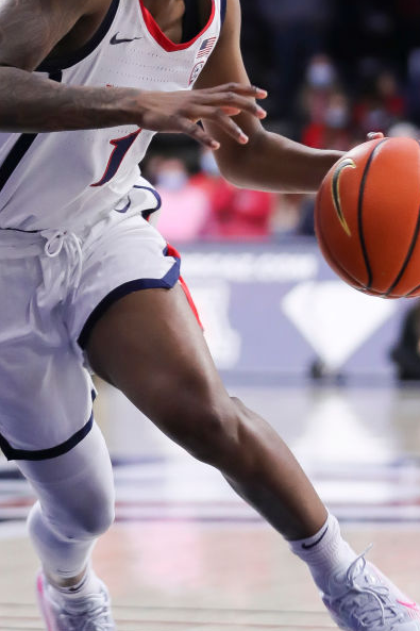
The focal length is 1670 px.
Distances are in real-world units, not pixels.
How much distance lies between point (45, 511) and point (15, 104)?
105 centimetres

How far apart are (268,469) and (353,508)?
2.99m

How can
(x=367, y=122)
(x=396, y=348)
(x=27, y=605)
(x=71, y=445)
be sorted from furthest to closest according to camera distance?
1. (x=367, y=122)
2. (x=396, y=348)
3. (x=27, y=605)
4. (x=71, y=445)

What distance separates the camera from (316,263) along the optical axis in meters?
11.3

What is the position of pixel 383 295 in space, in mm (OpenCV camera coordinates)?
(391, -46, 3777)

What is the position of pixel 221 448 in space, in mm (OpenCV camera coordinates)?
(23, 262, 3309)

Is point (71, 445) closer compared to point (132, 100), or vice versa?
point (132, 100)

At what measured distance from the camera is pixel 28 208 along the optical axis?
11.7 ft

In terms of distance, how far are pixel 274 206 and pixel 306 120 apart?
4.05ft

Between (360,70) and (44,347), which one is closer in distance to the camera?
(44,347)

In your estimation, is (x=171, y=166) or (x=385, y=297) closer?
(x=385, y=297)

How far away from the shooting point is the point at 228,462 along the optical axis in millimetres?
3336

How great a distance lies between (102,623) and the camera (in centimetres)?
384

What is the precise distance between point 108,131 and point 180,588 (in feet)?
5.79

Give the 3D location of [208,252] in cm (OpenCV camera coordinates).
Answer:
(-1, -44, 1178)

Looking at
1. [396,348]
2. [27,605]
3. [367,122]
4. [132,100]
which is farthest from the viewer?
[367,122]

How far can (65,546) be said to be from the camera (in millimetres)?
3772

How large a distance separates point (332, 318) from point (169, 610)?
7018 millimetres

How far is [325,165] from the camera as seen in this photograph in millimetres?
3903

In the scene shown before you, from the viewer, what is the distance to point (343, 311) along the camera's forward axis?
37.5ft

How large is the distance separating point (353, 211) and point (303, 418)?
5779 millimetres

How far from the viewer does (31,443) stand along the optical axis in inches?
141

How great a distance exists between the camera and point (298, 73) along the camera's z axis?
48.6 ft
